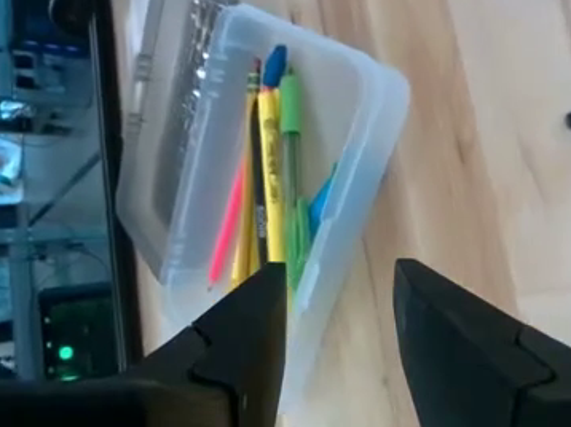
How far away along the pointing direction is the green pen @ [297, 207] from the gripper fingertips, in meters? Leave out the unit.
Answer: 0.158
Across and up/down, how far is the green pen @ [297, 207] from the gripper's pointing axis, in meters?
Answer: left by 0.010, then down by 0.043
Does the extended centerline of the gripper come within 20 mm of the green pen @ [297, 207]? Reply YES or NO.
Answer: NO
